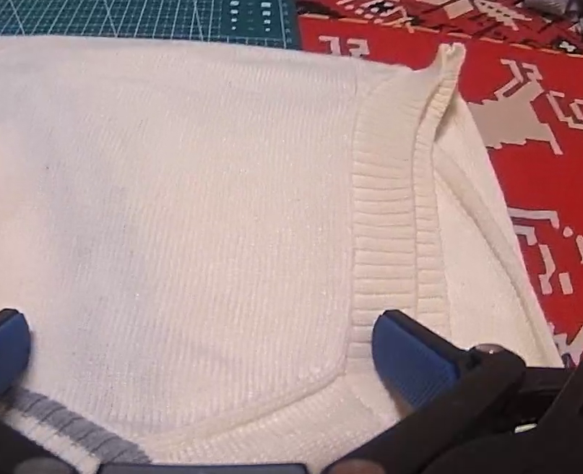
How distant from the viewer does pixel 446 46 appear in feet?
0.781

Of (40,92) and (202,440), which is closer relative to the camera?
(202,440)

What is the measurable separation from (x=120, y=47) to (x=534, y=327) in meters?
0.211

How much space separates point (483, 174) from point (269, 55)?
0.366 feet

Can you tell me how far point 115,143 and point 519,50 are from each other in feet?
0.854

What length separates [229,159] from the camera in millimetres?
194

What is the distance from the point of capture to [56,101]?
0.201 m

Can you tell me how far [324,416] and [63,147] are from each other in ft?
0.439

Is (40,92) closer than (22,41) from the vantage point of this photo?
Yes

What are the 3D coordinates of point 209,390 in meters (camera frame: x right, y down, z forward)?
(-0.021, 0.042, 0.141)

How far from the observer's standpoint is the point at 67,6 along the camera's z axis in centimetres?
27.9

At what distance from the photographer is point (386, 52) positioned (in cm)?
28.5

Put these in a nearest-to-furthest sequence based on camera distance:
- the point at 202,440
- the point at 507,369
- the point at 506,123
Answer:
the point at 507,369
the point at 202,440
the point at 506,123

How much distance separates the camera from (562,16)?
35.7 cm

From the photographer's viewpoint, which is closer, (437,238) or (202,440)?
(202,440)

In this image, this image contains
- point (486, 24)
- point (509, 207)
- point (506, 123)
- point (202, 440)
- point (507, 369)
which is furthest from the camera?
point (486, 24)

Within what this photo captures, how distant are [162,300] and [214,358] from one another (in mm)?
24

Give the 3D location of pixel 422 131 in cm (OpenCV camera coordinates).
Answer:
(5.5, -4.3, 21.7)

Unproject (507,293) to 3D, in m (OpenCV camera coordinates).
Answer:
(0.077, 0.021, 0.178)

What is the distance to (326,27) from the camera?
294 mm

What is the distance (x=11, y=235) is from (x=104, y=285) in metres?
0.039

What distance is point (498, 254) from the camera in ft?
0.619

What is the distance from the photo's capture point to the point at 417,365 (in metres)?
0.116
